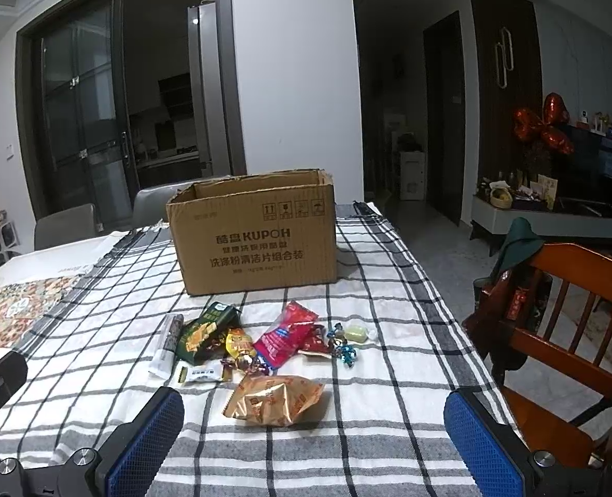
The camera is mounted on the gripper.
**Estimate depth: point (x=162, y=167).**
342.4 centimeters

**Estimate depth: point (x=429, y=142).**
328.8 centimeters

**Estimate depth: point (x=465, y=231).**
263.2 centimeters

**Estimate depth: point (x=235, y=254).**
44.8 centimeters

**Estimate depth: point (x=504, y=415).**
22.0 centimeters

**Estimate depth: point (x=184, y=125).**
359.7 centimeters

